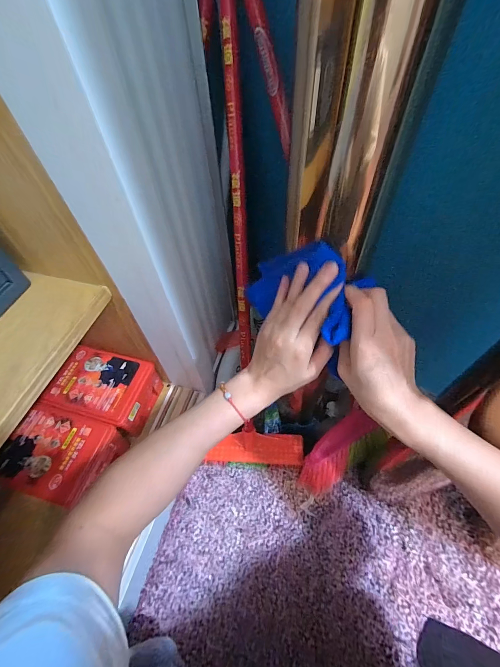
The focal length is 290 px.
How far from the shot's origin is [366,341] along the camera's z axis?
0.918 feet

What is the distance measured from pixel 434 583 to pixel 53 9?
87.2 cm

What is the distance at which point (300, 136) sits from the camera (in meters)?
0.236

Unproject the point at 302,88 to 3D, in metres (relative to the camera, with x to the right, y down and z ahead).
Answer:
(0.038, -0.178, 0.212)

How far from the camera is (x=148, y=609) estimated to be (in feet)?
1.726

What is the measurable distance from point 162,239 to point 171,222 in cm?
3.7

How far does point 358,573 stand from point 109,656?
19.71 inches

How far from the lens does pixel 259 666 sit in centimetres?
47.6

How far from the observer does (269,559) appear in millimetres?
561

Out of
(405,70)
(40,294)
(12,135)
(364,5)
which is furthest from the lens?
(40,294)

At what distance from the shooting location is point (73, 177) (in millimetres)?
289

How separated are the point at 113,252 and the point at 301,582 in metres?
0.644

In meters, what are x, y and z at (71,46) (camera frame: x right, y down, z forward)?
(-0.125, -0.202, 0.205)

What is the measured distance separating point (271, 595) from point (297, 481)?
0.644 feet

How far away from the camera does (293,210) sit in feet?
0.948

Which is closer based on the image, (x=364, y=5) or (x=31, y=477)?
(x=364, y=5)

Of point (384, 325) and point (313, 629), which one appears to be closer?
point (384, 325)

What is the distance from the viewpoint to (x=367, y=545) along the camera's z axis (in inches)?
22.25

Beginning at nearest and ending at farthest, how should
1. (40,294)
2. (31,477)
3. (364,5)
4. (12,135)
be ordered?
(364,5) < (12,135) < (40,294) < (31,477)

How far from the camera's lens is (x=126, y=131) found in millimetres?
277

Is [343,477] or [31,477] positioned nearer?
[31,477]

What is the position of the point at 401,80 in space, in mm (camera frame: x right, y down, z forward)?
(101, -169, 195)

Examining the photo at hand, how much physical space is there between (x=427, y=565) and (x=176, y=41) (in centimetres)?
89.4
